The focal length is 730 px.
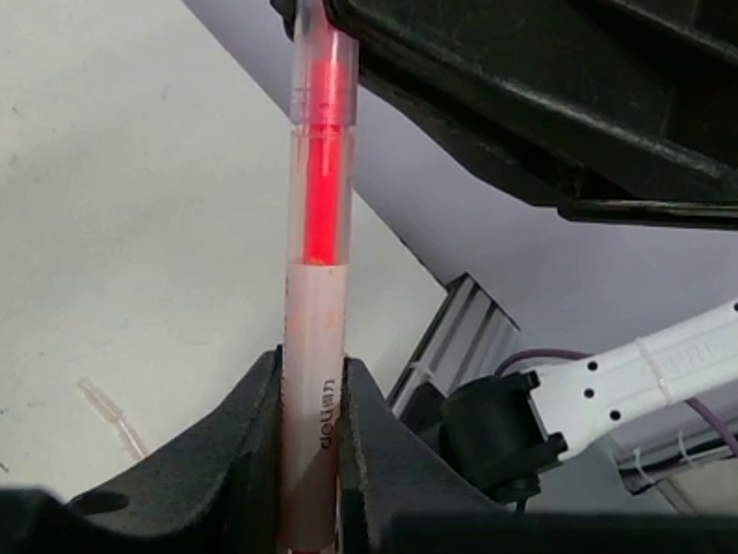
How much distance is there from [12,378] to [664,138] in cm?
41.3

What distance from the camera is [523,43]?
4.57 inches

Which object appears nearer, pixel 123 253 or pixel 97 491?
pixel 97 491

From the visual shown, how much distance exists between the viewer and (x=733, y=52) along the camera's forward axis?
12.7cm

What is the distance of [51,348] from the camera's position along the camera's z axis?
461 millimetres

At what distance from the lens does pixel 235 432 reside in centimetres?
10.0

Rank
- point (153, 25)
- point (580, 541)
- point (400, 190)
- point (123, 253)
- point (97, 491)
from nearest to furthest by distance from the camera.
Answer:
point (580, 541), point (97, 491), point (123, 253), point (153, 25), point (400, 190)

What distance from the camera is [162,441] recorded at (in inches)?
18.93

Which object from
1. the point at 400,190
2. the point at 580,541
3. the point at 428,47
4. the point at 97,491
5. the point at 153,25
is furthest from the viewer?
the point at 400,190

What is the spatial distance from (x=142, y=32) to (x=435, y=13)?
2.096 feet

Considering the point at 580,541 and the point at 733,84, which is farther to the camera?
the point at 733,84

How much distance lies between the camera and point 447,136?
0.467ft

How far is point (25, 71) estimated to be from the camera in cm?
55.9

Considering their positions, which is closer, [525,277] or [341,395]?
[341,395]

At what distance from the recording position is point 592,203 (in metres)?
0.157

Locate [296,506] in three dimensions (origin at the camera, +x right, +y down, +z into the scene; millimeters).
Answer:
(-12, 38, 118)

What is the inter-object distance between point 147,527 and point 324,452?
0.188ft

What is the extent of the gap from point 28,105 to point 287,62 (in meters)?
0.306

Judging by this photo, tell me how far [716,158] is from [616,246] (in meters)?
0.650

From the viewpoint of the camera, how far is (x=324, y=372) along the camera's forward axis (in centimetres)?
11.8

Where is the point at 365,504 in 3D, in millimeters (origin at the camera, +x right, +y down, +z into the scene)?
(0, 24, 76)

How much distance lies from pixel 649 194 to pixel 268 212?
1.814 ft

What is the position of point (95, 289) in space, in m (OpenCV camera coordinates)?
(-0.193, 0.009, 0.505)
